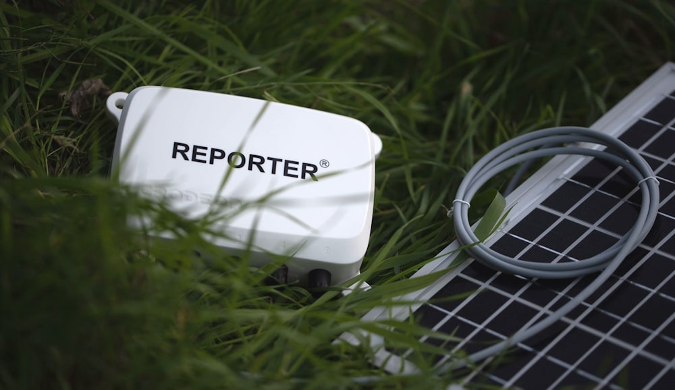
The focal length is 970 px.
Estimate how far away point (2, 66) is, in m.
0.655
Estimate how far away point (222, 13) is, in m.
0.787
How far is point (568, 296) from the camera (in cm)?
58.6
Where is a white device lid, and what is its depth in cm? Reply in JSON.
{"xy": [257, 167], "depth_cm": 61.3}
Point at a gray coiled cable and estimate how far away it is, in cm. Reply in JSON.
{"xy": [553, 270], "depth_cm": 59.3}
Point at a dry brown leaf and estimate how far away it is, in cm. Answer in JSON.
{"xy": [85, 95], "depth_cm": 70.0}
